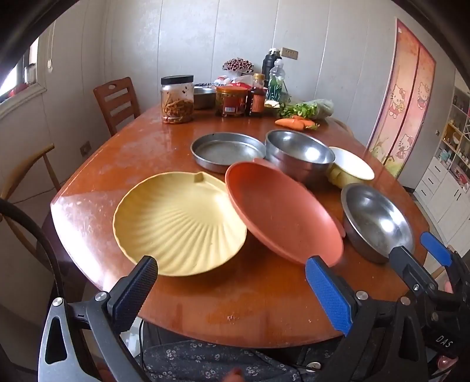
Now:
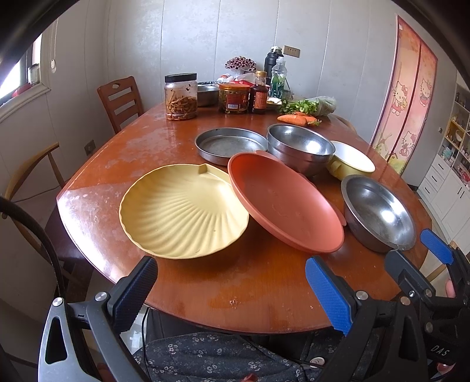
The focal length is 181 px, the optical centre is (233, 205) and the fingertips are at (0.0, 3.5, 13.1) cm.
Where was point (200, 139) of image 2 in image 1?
[196, 144]
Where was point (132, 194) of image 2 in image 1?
[127, 204]
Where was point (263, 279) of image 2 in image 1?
[261, 294]
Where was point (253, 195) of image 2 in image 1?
[250, 207]
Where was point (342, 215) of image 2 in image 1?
[341, 225]
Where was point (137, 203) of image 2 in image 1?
[131, 213]
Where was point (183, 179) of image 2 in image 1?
[178, 189]
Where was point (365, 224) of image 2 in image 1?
[364, 235]
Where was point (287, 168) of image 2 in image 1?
[286, 177]
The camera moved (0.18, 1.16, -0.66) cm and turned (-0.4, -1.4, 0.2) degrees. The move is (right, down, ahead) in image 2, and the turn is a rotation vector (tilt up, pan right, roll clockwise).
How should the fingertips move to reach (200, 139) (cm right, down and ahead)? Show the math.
In image 1: (196, 144)
Lens distortion: small
Corrected for the turn = (196, 144) rotated by (0.4, 1.4, -0.2) degrees = (200, 143)
Disparity in y = 143 - 139 = 4 px, too small to triangulate
Depth ≈ 33.4 cm
Right of the camera ≈ -6.4 cm
Down from the camera ≈ -13.0 cm
From the fingertips = (right, down, depth) - fingertips = (-6.4, -13.0, 33.4) - (0.0, 3.5, 13.1) = (-6.4, -16.5, 20.3) cm
Would the fingertips close on that exact spot? no
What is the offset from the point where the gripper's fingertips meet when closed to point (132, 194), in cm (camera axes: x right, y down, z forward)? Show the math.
In image 1: (127, 204)
Lens distortion: too large to triangulate
Depth ≈ 20.1 cm
Right of the camera ≈ -12.5 cm
Down from the camera ≈ -1.3 cm
From the fingertips = (right, down, depth) - fingertips = (-12.5, -1.3, 20.1) - (0.0, 3.5, 13.1) = (-12.5, -4.8, 7.0) cm
Would the fingertips close on that exact spot? no
